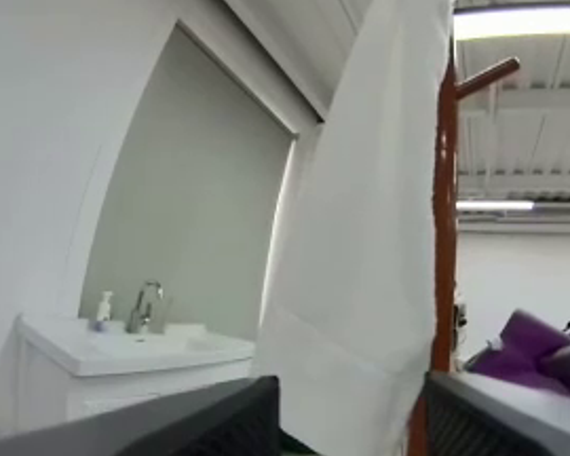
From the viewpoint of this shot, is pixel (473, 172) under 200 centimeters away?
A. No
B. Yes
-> A
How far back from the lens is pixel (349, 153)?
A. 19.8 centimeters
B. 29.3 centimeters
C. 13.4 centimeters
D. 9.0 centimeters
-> B
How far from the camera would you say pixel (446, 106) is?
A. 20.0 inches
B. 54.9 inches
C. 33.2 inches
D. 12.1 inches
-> D
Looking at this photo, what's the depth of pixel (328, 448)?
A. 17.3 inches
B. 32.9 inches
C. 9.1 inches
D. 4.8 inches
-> C
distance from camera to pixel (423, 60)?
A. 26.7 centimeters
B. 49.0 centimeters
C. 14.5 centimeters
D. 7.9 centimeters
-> A
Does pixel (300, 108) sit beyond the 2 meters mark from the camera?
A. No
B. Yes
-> B
